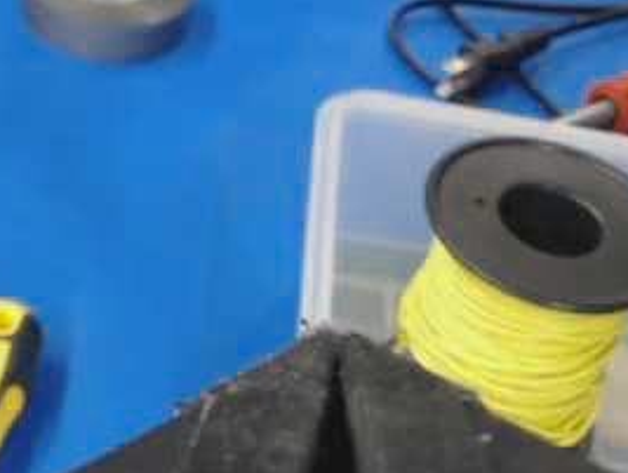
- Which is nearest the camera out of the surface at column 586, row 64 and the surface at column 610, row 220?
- The surface at column 610, row 220, it seems.
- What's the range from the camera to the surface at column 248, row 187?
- The depth is 564 mm.
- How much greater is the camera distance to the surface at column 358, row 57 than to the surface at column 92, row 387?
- Depth difference is 157 mm.
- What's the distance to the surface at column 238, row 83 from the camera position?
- Around 613 mm.
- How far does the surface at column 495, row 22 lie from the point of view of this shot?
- About 680 mm.
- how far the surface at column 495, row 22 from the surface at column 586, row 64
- That's roughly 47 mm.
